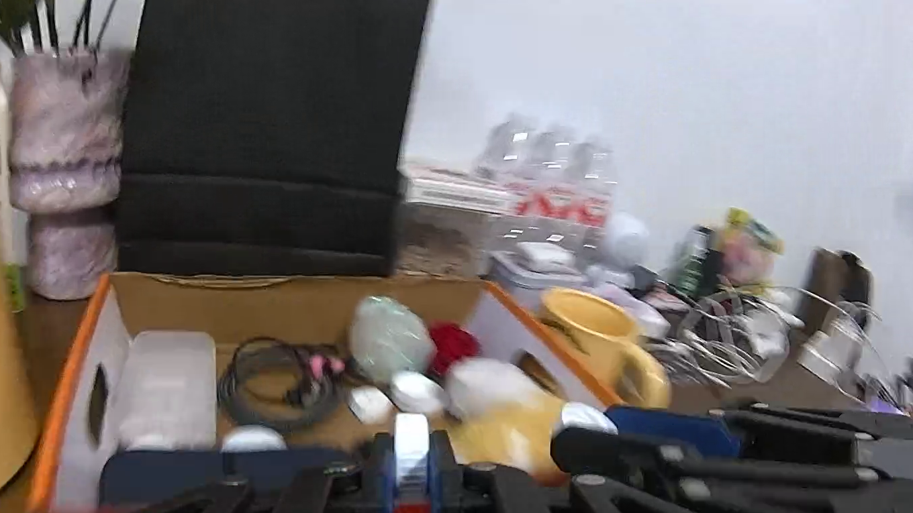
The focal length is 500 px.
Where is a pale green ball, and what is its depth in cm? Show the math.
Location: (390, 340)
Edges: (352, 321), (427, 370)
Size in pixels = sqrt((427 - 352)^2 + (370 - 321)^2) = 90 px
Real size: about 6.8 cm
Depth = focal length * real size / size in pixels = 500 * 6.8 / 90 = 37.8 cm
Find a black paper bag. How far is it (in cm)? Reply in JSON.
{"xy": [276, 112], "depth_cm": 38.2}
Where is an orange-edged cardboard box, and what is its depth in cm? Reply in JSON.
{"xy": [86, 340], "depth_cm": 24.4}
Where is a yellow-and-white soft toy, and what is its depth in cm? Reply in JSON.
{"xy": [504, 414], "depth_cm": 29.7}
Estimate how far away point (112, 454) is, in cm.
24.0
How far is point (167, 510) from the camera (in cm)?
8.2
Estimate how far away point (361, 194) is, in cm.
43.7
